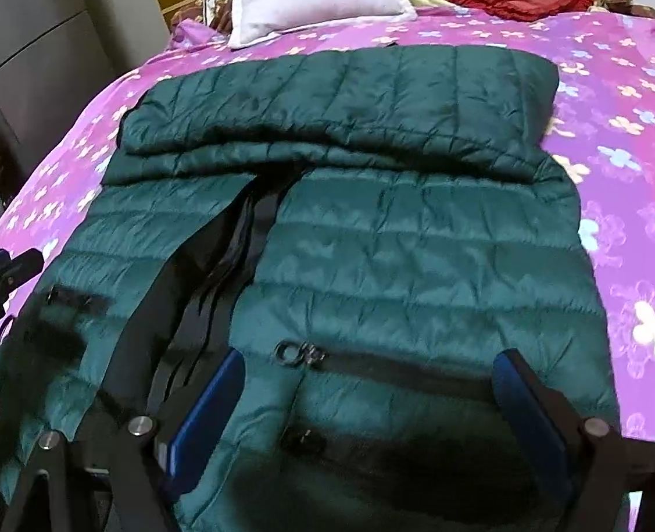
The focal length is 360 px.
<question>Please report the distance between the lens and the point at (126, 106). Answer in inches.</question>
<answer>The z-distance from the camera to the point at (126, 106) is 23.4 in.</answer>
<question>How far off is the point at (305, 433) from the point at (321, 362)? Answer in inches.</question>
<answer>The 3D distance between the point at (321, 362) and the point at (305, 433) comes to 1.4 in.</answer>
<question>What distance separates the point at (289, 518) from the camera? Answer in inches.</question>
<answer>The image puts the point at (289, 518) at a depth of 4.4 in.</answer>
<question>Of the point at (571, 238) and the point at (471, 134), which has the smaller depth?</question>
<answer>Looking at the point at (571, 238) and the point at (471, 134), the camera sits closer to the point at (571, 238).</answer>
